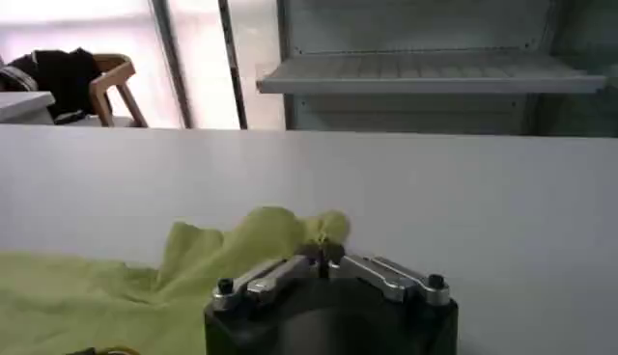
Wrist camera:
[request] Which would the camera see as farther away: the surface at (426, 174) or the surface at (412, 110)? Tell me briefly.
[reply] It would be the surface at (412, 110).
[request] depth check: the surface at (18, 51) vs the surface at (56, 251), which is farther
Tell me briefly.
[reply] The surface at (18, 51) is more distant.
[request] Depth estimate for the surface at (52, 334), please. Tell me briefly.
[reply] Around 18.3cm.
